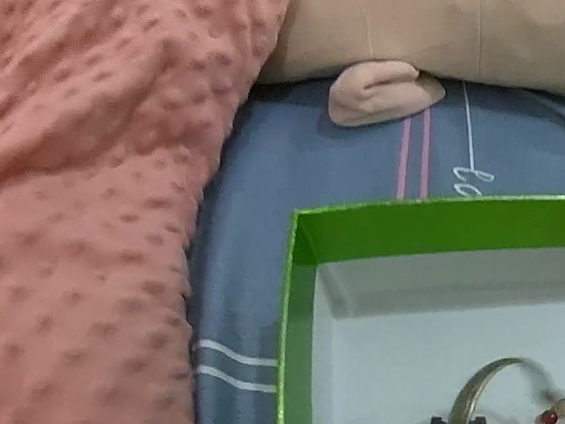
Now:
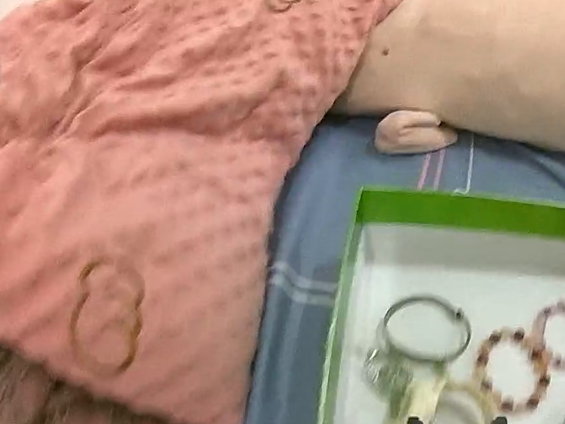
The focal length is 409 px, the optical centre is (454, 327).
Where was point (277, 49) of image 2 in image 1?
[159, 13]
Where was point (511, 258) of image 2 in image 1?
[558, 280]
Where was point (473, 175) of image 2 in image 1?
[477, 147]
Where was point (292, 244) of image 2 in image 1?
[222, 304]
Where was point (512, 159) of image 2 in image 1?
[525, 115]
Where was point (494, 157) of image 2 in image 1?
[500, 115]
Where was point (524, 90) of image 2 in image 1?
[536, 18]
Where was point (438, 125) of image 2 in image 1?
[416, 77]
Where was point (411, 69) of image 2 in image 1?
[367, 6]
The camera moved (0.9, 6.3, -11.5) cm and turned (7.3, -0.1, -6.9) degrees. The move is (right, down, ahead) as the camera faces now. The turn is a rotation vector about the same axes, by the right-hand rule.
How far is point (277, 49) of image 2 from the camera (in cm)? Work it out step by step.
In image 1: (159, 13)
Lens distortion: too large to triangulate
Estimated depth ≈ 26.7 cm
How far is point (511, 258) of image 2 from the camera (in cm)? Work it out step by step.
In image 1: (558, 280)
Lens distortion: small
With the camera's turn undone = (558, 280) rotated by (-7.3, 0.1, 6.9) degrees = (560, 345)
Disparity in y = 345 − 258 = 87 px
Pixels from centre = 345 − 327 = 18 px
Depth = (focal length × move down − pixels from centre × move ahead) ÷ disparity = (409 × 6.3 − 18 × (-11.5)) ÷ 87 = (2576.7 − (-207)) ÷ 87 = 2783.7 ÷ 87 = 32.0 cm
